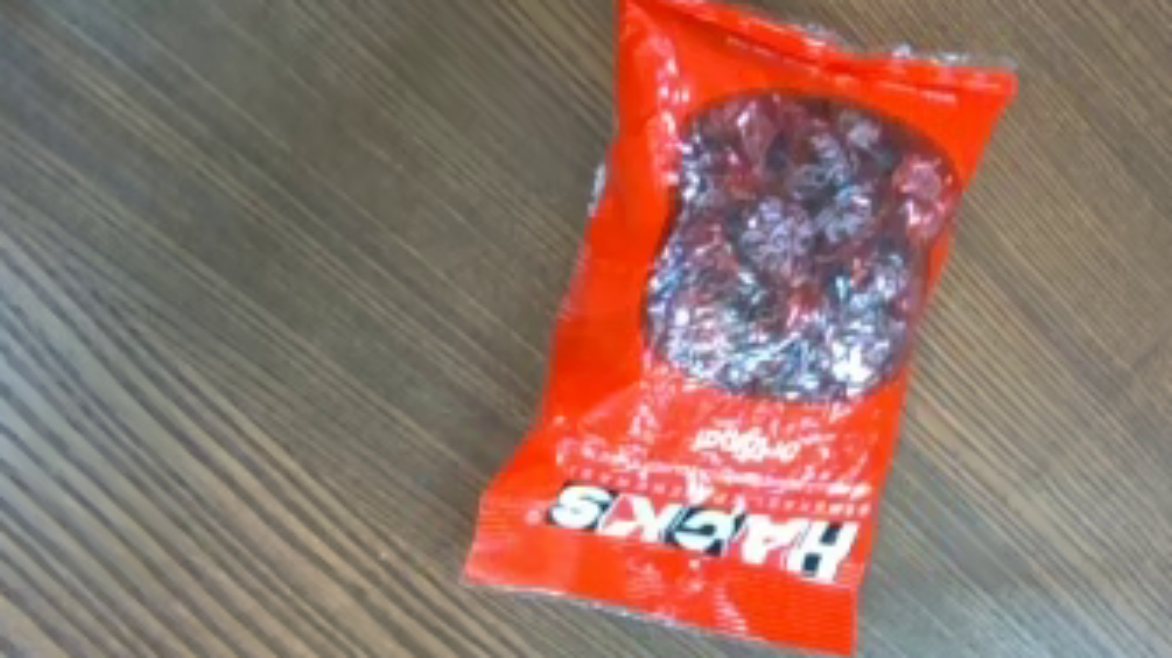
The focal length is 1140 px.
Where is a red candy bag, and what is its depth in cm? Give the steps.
Position in the image: (676, 509)
Opposite edges: (661, 618), (816, 36)
Apparent size = √((816 − 661)² + (618 − 36)²) = 602 px
Actual size ≈ 15.9 cm
Distance from the camera = focal length × actual size ÷ apparent size = 1140 × 15.9 ÷ 602 = 30.1 cm
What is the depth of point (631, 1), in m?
0.269
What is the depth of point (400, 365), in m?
0.302
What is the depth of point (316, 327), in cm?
29.6
